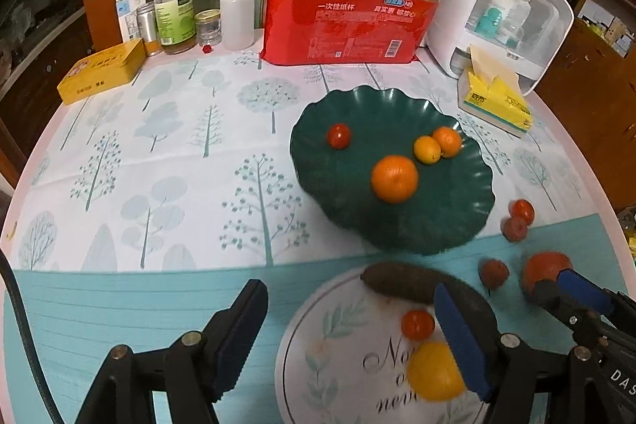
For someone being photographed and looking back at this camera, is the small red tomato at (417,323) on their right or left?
Left
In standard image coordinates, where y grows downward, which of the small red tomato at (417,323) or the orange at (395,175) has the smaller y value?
The orange
